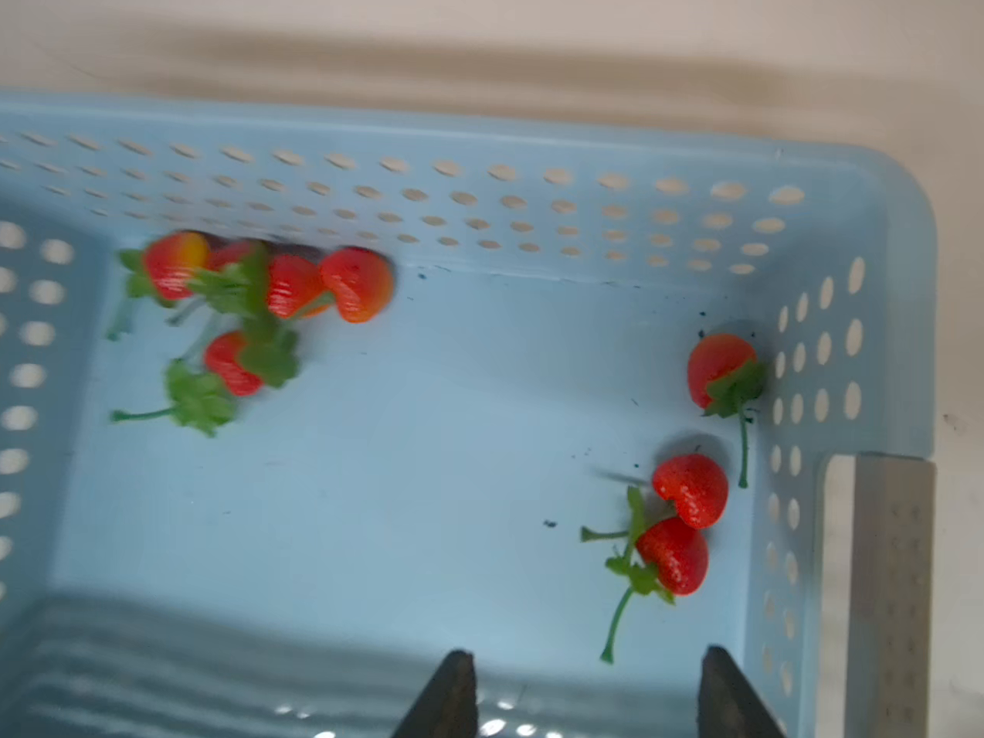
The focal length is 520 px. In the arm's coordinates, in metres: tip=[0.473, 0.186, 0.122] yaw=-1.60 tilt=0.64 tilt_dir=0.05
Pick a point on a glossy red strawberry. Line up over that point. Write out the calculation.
Glossy red strawberry: at (690, 483)
Going straight down, the gripper lands at: (585, 585)
Gap right in the image ≈ 0.039 m
Gap up in the image ≈ 0.036 m
Image right, in the arm's axes = (cos(yaw), sin(yaw)) = (cos(-1.60), sin(-1.60)) = (-0.029, -1.000)
Image up, in the arm's axes = (-sin(yaw), cos(yaw)) = (1.000, -0.029)
Move = gap right · image right + gap up · image up = 0.039 · (-0.029, -1.000) + 0.036 · (1.000, -0.029) = (0.035, -0.040) m
Goal = tip + move = (0.473, 0.186) + (0.035, -0.040) = (0.508, 0.146) m
Length of the move = √(0.035² + (-0.040)²) = 0.053 m
Already lined up (within 0.02 m)? 0.053 ≥ 0.02, so no
